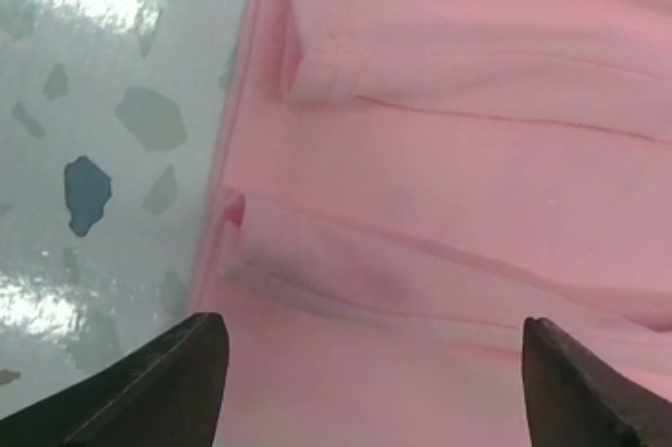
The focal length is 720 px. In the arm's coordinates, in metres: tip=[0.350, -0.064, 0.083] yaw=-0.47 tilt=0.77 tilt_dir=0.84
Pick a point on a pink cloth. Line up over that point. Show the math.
Pink cloth: pixel (615, 58)
Where the gripper would land: (323, 270)
Gap right in the image ≈ 0.096 m
Gap up in the image ≈ 0.067 m
Image right, in the arm's axes = (cos(yaw), sin(yaw)) = (cos(-0.47), sin(-0.47)) = (0.892, -0.453)
Image up, in the arm's axes = (-sin(yaw), cos(yaw)) = (0.453, 0.892)
Move = gap right * image right + gap up * image up = 0.096 * (0.892, -0.453) + 0.067 * (0.453, 0.892) = (0.116, 0.016) m
Target = tip + move = (0.350, -0.064) + (0.116, 0.016) = (0.466, -0.048) m
Length of the move = sqrt(0.116^2 + 0.016^2) = 0.117 m
Lined up to begin with (within 0.02 m)? 0.117 >= 0.02, so no
